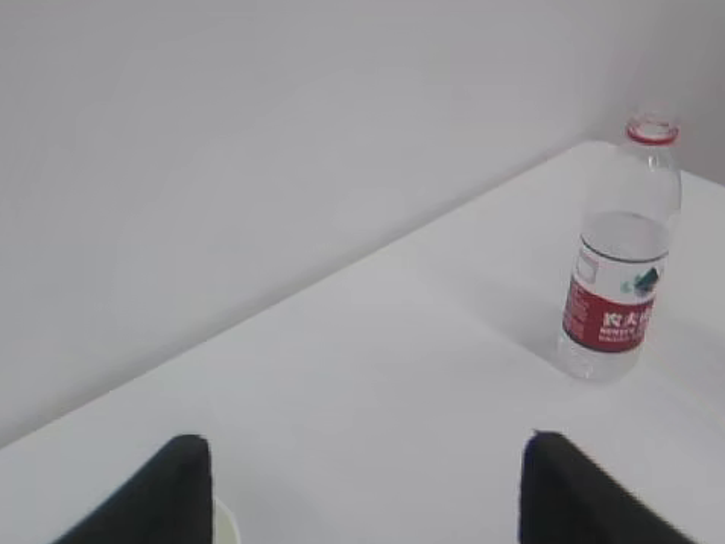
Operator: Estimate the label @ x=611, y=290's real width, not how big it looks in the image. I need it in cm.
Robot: 6.0
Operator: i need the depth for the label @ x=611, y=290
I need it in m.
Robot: 0.557
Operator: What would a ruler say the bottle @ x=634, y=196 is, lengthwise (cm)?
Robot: 21.2
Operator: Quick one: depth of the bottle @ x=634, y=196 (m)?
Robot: 0.525
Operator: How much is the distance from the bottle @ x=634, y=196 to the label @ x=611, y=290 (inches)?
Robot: 2.9
